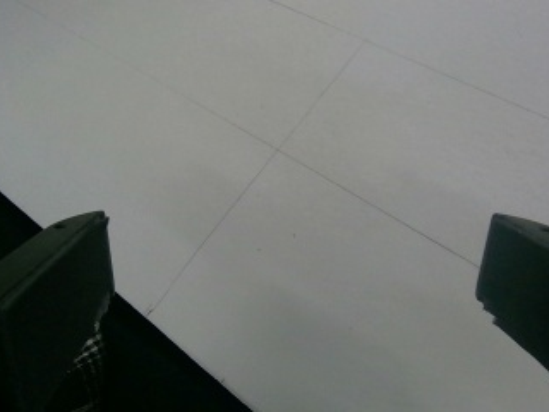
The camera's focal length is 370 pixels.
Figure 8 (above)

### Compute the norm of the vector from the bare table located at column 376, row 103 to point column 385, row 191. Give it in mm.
roughly 54 mm

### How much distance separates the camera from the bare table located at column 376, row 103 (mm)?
That's 213 mm.

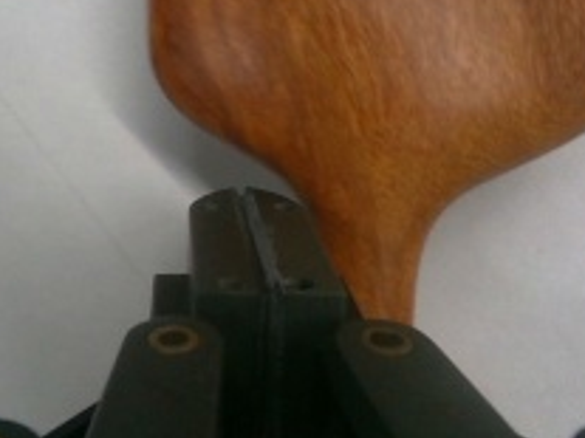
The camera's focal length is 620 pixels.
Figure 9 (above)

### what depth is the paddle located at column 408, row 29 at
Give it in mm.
100 mm, roughly.

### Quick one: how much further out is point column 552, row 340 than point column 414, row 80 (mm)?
It's 35 mm deeper.

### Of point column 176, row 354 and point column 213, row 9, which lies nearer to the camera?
Going with point column 176, row 354.

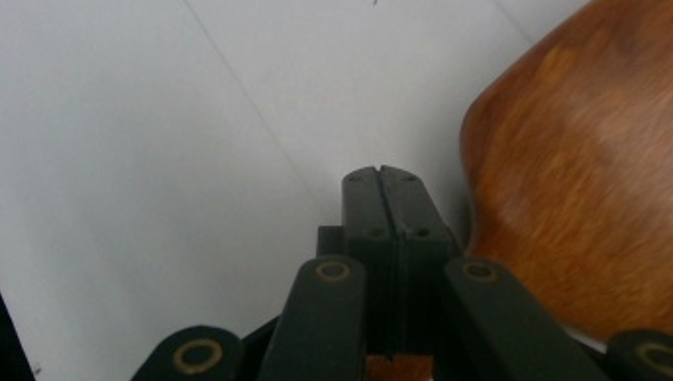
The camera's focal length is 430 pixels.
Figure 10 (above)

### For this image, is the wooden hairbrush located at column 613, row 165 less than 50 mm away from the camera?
no

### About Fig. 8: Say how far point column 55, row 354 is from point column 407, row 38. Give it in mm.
Just about 240 mm.

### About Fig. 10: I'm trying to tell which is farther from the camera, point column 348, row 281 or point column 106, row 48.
The farther one is point column 106, row 48.

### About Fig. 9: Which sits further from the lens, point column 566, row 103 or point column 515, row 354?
Point column 515, row 354.

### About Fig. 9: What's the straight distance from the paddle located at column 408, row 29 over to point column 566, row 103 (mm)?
Roughly 28 mm.

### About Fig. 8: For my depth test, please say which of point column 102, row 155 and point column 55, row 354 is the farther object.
That's point column 102, row 155.

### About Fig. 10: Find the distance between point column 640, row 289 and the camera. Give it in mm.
It's 93 mm away.

